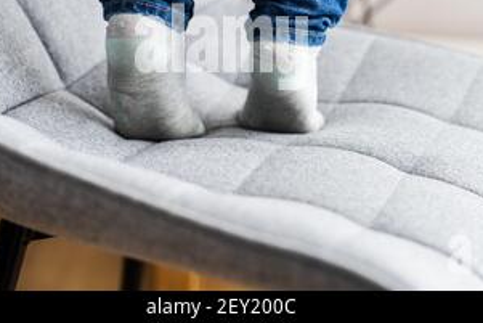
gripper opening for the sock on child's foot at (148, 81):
6 cm
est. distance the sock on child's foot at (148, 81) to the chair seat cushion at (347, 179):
17 cm
